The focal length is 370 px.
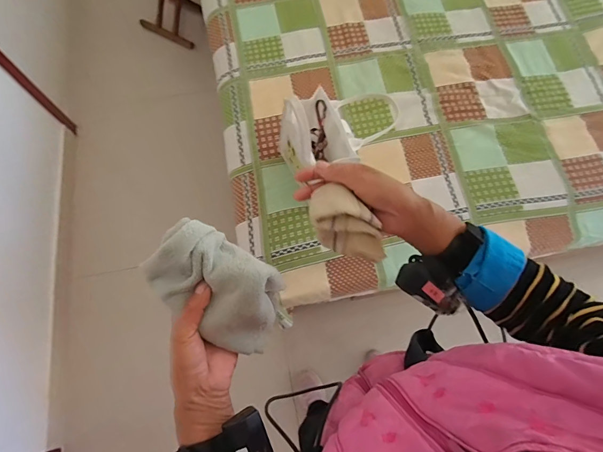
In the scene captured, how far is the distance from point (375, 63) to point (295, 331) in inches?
51.12

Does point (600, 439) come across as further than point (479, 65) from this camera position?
No

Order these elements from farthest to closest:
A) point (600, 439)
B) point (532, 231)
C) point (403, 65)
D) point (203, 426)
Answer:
point (403, 65), point (532, 231), point (203, 426), point (600, 439)

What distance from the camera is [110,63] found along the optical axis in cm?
175.2

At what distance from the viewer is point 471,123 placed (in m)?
1.099

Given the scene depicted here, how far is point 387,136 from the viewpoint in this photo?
3.643 ft

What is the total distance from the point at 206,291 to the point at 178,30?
179.2 centimetres

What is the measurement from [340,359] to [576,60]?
151.6 centimetres

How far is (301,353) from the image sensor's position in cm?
182.3

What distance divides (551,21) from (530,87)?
1.068ft

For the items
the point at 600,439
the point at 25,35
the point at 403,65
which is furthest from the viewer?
the point at 25,35

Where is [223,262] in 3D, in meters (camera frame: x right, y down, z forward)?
(-0.076, 0.036, 0.365)

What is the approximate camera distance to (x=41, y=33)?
1.613m

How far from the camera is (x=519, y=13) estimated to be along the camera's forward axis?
4.172 ft

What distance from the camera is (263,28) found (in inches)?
48.57

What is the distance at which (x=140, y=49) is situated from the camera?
1.780 meters

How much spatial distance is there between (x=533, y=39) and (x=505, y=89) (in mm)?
271

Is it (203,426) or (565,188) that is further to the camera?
(565,188)

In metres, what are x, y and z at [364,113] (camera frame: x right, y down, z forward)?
(0.193, -0.343, 1.112)

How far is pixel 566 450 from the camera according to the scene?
17.9 cm

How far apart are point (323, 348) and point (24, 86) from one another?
1.639 metres

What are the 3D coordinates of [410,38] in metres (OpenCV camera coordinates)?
(0.358, -0.612, 1.194)

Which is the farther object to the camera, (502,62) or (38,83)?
(38,83)
